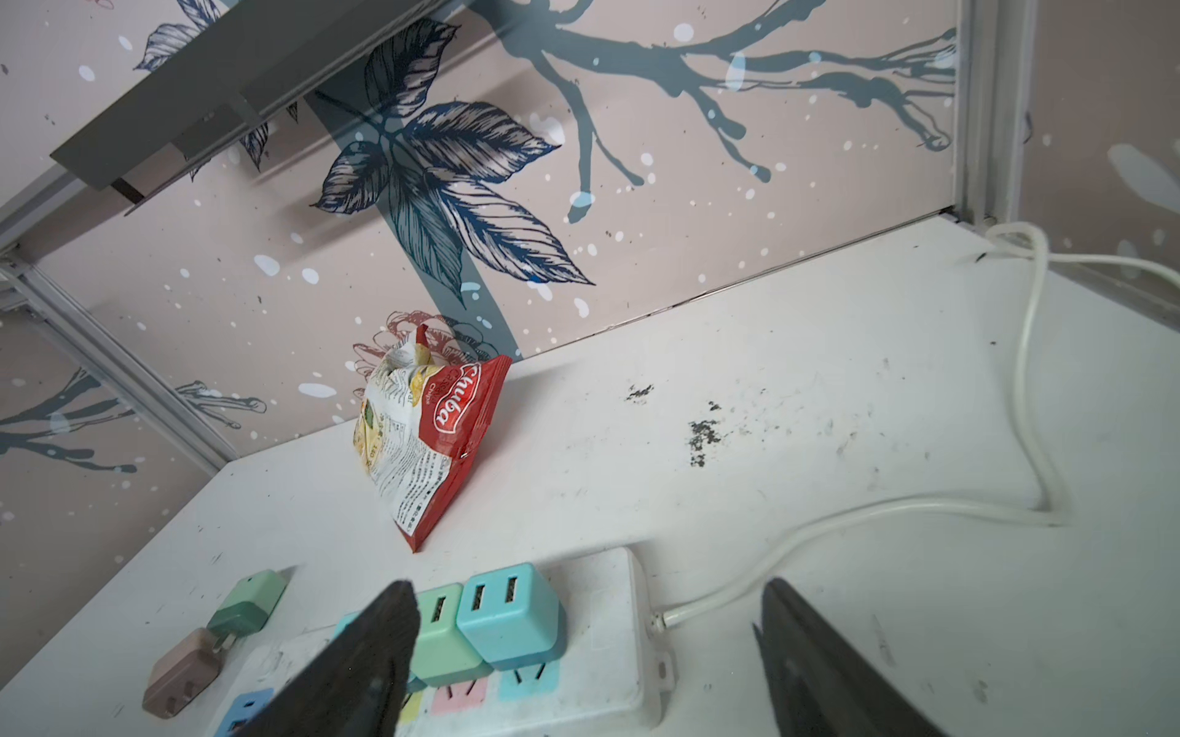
The real width of the plug at (510, 618) is roughly 5.0cm.
